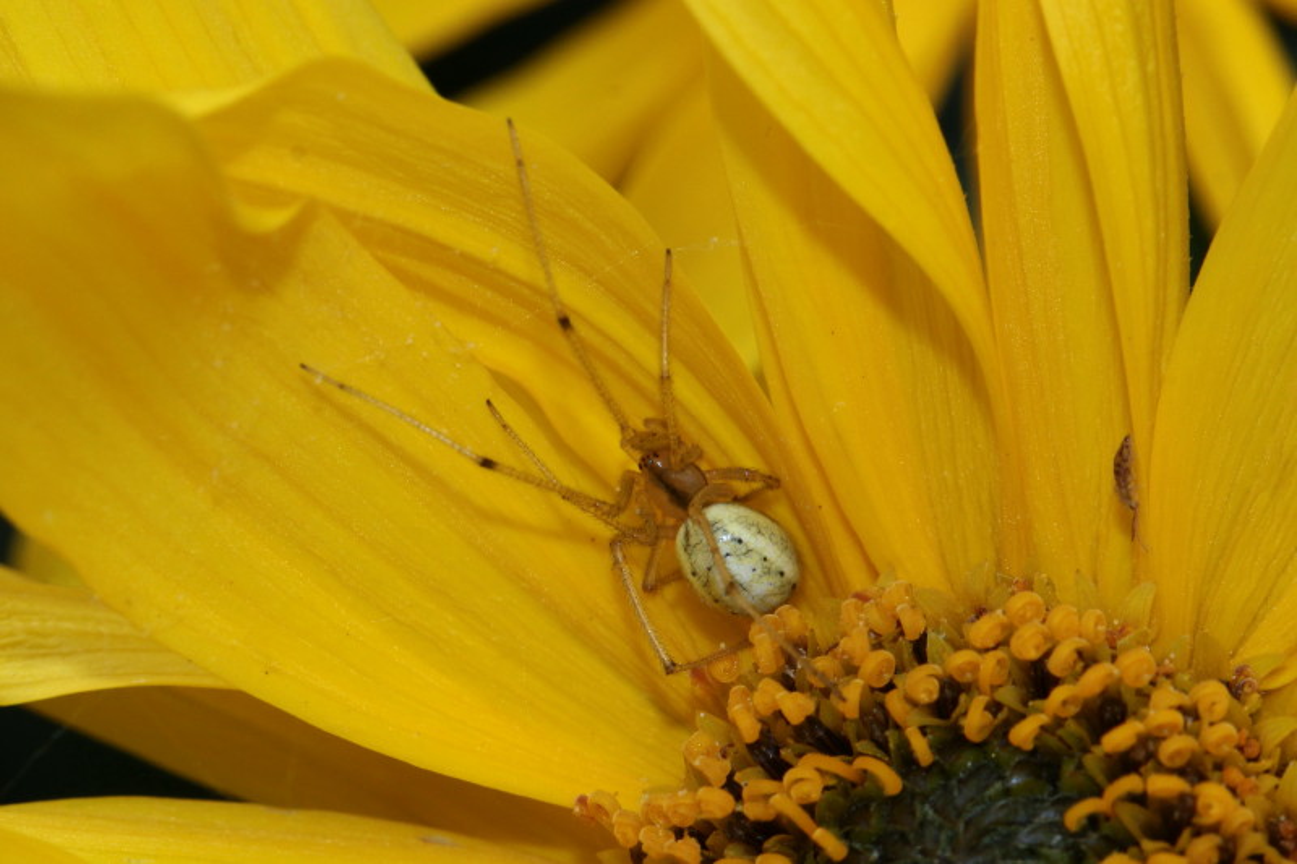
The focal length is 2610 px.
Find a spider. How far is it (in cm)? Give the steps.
Position in the image: (655, 487)
Edge pixels: (509, 122), (762, 613)
Span in pixels = √((762 − 509)² + (613 − 122)²) = 552 px
Real span ≈ 1.7 cm
Distance from the camera = focal length × real span ÷ span in pixels = 2610 × 1.7 ÷ 552 = 8.0 cm
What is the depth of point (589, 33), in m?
0.093
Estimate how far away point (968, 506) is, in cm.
7.5
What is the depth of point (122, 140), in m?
0.060
